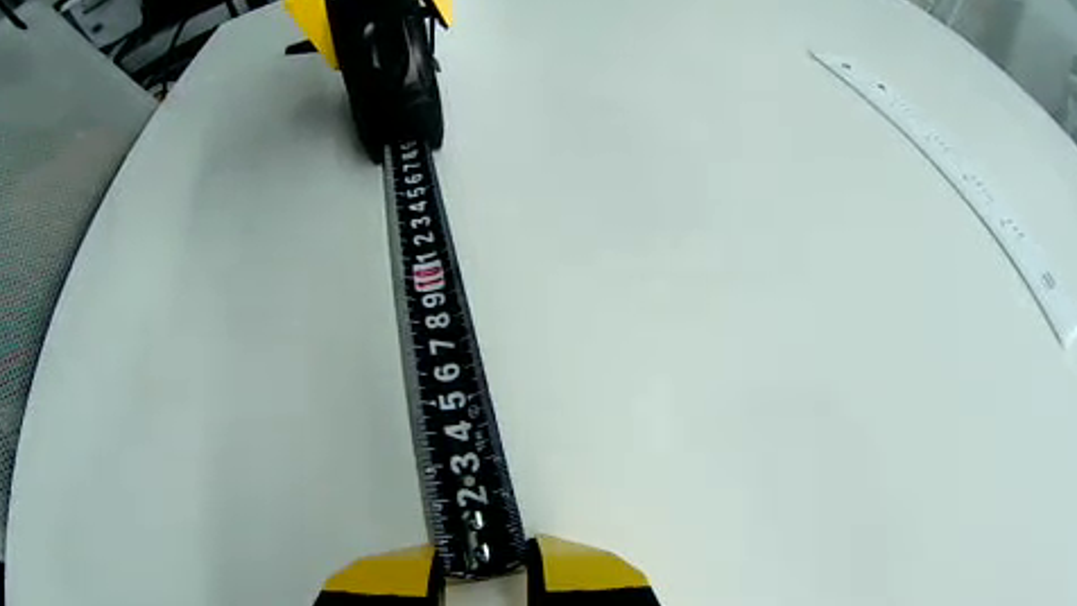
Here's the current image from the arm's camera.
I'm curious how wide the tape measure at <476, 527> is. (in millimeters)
23 mm, roughly.
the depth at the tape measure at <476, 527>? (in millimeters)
112 mm.
